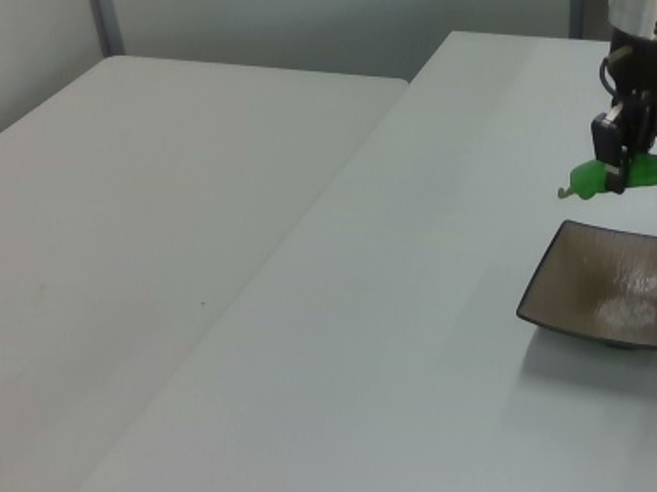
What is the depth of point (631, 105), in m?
1.049
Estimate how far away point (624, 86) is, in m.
1.041
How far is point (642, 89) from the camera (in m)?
1.036
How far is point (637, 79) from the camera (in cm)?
103.0
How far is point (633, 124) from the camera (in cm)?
107.2
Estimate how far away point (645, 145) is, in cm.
112.5
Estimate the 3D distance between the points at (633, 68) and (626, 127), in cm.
6.9
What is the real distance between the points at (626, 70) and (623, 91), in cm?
2.2
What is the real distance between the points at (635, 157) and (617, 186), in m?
0.045
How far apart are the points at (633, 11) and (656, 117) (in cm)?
13.9
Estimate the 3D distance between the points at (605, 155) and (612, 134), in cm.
4.6
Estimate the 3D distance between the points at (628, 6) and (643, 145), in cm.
18.0
